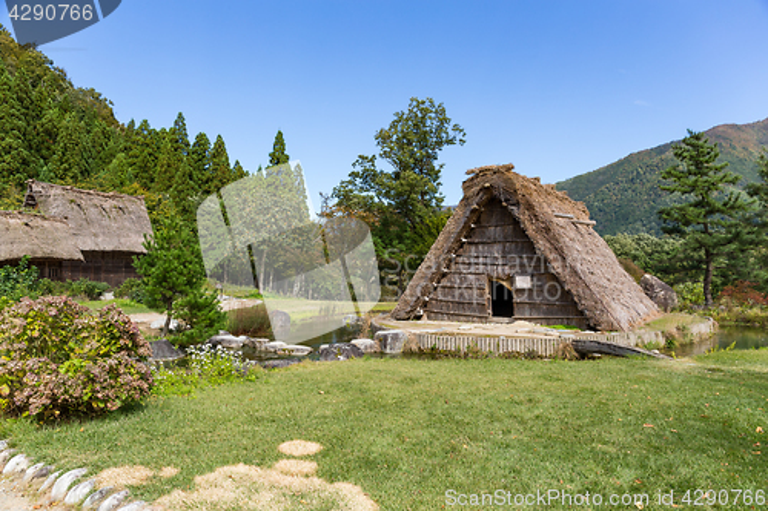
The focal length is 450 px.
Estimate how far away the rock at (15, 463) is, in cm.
469.5
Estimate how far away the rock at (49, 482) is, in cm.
430.1
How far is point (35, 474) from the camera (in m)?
4.473
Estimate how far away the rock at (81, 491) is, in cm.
402.7
